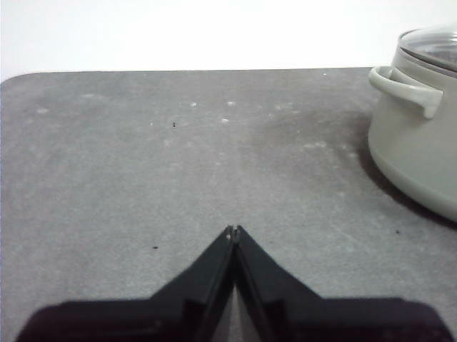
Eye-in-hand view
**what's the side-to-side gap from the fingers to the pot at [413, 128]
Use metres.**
Right by 0.158 m

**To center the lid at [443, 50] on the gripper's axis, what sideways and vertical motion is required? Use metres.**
Right by 0.241 m / up by 0.071 m

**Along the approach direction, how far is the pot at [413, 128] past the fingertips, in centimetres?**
About 18.0 cm

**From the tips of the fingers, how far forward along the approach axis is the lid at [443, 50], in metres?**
About 0.295 m

